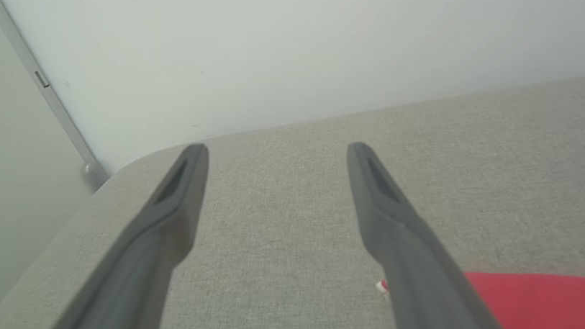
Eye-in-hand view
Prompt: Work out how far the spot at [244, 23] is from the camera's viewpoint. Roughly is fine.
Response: Estimated at 61cm.

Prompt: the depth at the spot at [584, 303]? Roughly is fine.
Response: That's 19cm.

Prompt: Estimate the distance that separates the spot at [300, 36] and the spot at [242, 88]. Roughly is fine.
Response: I get 16cm.

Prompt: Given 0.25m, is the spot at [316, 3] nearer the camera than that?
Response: No.

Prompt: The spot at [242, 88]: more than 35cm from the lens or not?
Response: Yes.

